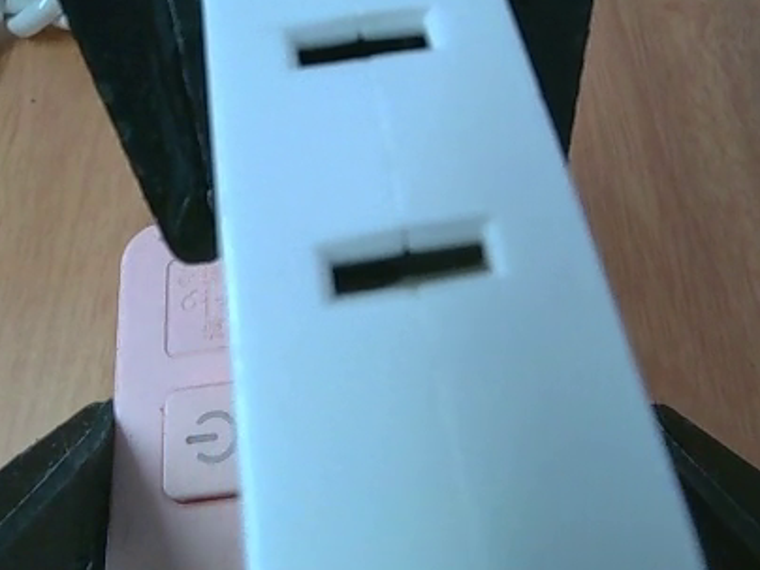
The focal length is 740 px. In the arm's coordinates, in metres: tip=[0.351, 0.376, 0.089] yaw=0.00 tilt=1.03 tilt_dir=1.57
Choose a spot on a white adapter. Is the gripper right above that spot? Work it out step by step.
White adapter: pixel (458, 471)
Where the gripper would land: (379, 446)
Gap right in the picture: about 0.003 m
Gap up in the picture: about -0.017 m
Picture right, in the arm's axes = (cos(yaw), sin(yaw)) = (cos(0.00), sin(0.00)) = (1.000, 0.000)
Picture up, in the arm's axes = (-sin(yaw), cos(yaw)) = (0.000, 1.000)
Move = gap right * picture right + gap up * picture up = 0.003 * (1.000, 0.000) + (-0.017) * (0.000, 1.000) = (0.003, -0.017) m
New position = tip + move = (0.351, 0.376) + (0.003, -0.017) = (0.354, 0.359) m
Length of the move = sqrt(0.003^2 + (-0.017)^2) = 0.017 m
Lined up (within 0.02 m)? 0.017 < 0.02, so yes
